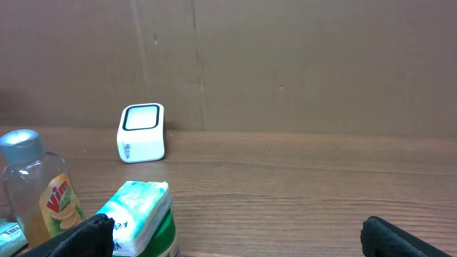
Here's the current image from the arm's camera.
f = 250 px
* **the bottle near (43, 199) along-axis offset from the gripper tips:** 13.1 centimetres.
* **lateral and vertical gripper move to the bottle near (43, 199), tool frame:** 20.7 centimetres left, then 9.2 centimetres down.
